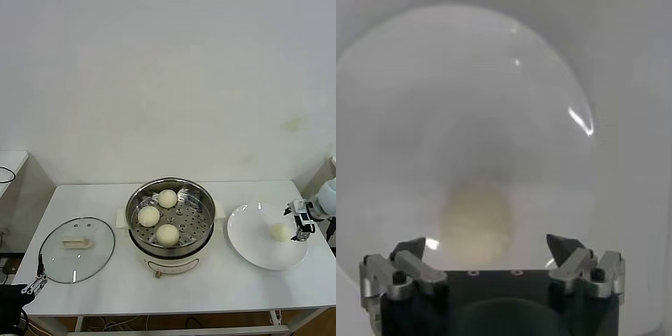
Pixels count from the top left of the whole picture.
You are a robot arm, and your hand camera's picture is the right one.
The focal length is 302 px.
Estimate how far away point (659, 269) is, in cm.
44.7
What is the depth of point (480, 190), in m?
0.331
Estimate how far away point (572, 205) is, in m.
0.367
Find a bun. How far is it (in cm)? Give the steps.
Location: (475, 222)
Endpoints: (476, 182), (476, 263)
Size in pixels = 263 - 182 = 81 px
True size ~ 9.0 cm
Distance = focal length * true size / size in pixels = 302 * 9.0 / 81 = 33.6 cm
